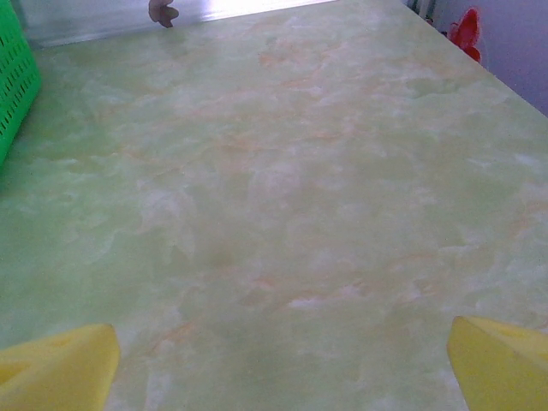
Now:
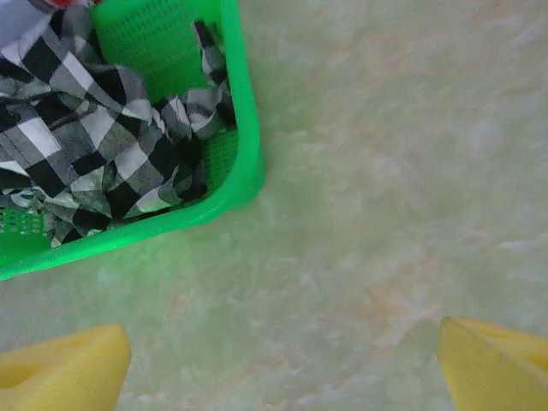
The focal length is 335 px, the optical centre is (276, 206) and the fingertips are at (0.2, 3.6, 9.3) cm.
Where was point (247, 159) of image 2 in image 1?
out of view
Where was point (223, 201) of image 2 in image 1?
out of view
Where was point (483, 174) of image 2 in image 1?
[276, 213]
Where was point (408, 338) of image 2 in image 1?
out of view
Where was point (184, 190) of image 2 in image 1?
out of view
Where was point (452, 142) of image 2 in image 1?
[246, 179]
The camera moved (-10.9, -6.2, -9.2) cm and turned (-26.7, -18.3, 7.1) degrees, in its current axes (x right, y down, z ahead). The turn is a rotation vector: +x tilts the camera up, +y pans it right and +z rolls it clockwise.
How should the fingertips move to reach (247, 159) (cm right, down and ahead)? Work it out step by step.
Same point in image 1: out of view, so can't triangulate
Depth by eye ≈ 23.9 cm
Right of the camera = (x - centre x) × depth / focal length = (247 - 276) × 23.9 / 335 = -2.1 cm
Down from the camera = (y - centre y) × depth / focal length = (159 - 206) × 23.9 / 335 = -3.4 cm
Offset = (right, down, depth) - fingertips = (-2.1, -3.4, 23.9) - (0.2, 3.6, 9.3) = (-2.3, -7.0, 14.6) cm
Between the fingers? no
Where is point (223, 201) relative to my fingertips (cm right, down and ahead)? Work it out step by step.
Same point in image 1: out of view, so can't triangulate
Depth by eye ≈ 24.1 cm
Right of the camera = (x - centre x) × depth / focal length = (223 - 276) × 24.1 / 335 = -3.8 cm
Down from the camera = (y - centre y) × depth / focal length = (201 - 206) × 24.1 / 335 = -0.4 cm
Offset = (right, down, depth) - fingertips = (-3.8, -0.4, 24.1) - (0.2, 3.6, 9.3) = (-4.0, -4.0, 14.8) cm
Between the fingers? no
